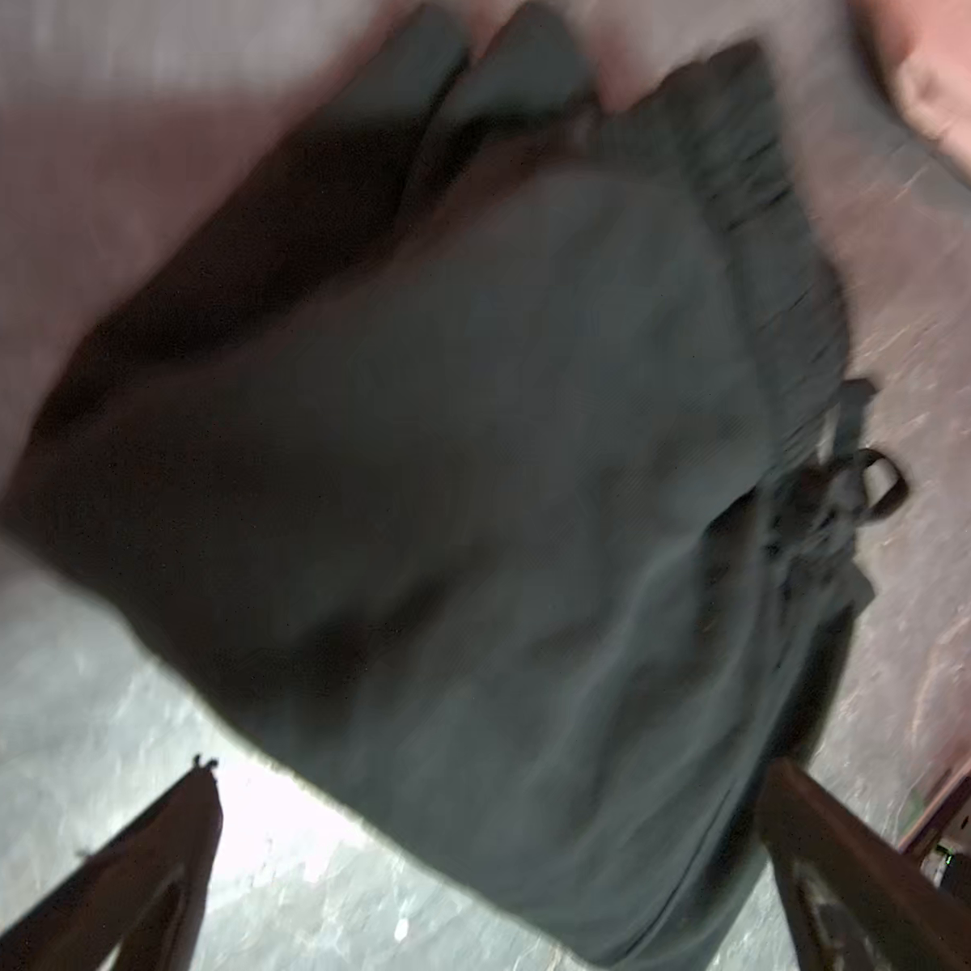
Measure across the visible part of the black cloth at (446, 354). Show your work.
Actual size ≈ 25.7 cm
Endpoints: (226, 201), (848, 634)
Size in pixels = √((848 − 226)² + (634 − 201)²) = 758 px
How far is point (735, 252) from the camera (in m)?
0.16
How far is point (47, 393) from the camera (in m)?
0.13
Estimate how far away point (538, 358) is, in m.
0.13
